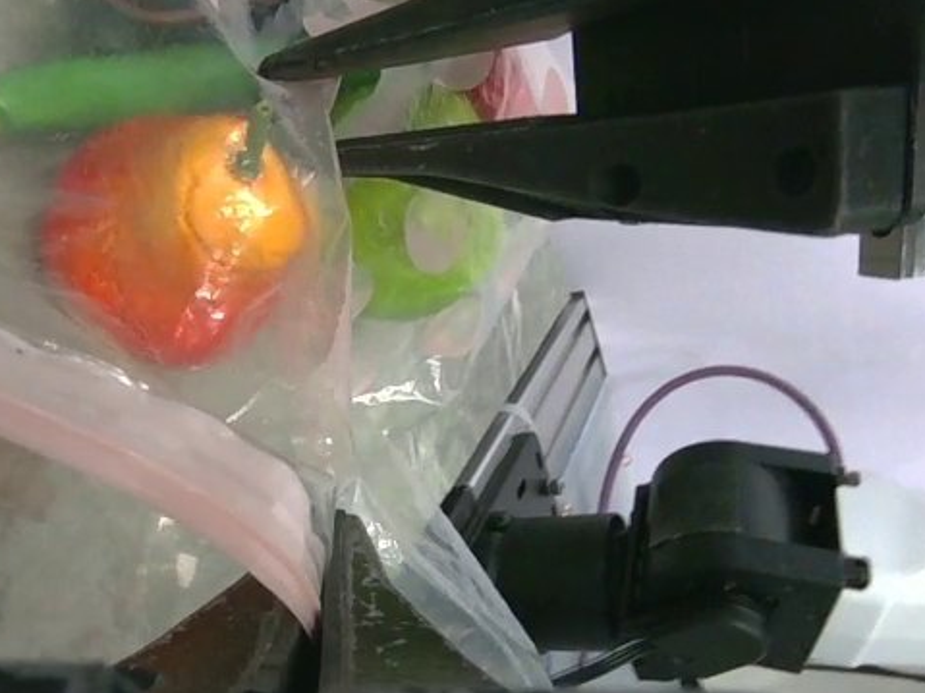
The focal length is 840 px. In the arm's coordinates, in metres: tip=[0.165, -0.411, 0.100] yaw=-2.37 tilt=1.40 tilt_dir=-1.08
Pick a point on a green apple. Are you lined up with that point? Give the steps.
Green apple: at (423, 232)
Where the gripper would land if lowered vertically: (17, 569)
Gap right in the image ≈ 0.064 m
Gap up in the image ≈ 0.101 m
Image right, in the arm's axes = (cos(yaw), sin(yaw)) = (cos(-2.37), sin(-2.37)) = (-0.717, -0.697)
Image up, in the arm's axes = (-sin(yaw), cos(yaw)) = (0.697, -0.717)
Move = gap right × image right + gap up × image up = 0.064 × (-0.717, -0.697) + 0.101 × (0.697, -0.717) = (0.025, -0.117) m
New position = tip + move = (0.165, -0.411) + (0.025, -0.117) = (0.190, -0.528) m
Length of the move = √(0.025² + (-0.117)²) = 0.120 m
Lined up (within 0.02 m)? 0.120 ≥ 0.02, so no
